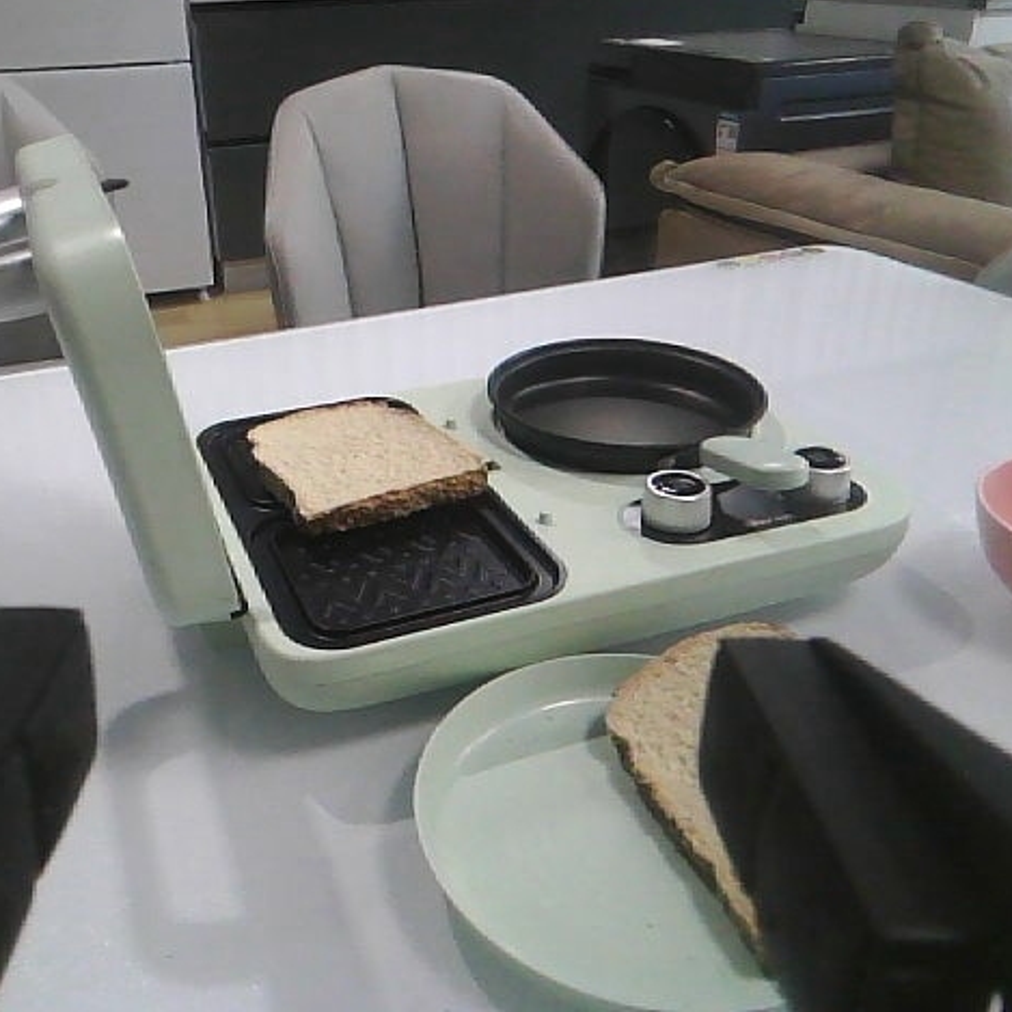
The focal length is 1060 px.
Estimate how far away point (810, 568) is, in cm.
52.4
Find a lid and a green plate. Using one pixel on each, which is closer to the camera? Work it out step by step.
Lid: at (83, 262), depth ≈ 35.0 cm
Green plate: at (542, 844), depth ≈ 42.0 cm
Depths: 35.0 < 42.0
Answer: lid
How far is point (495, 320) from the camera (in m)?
0.989
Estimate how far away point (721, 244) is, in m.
1.859
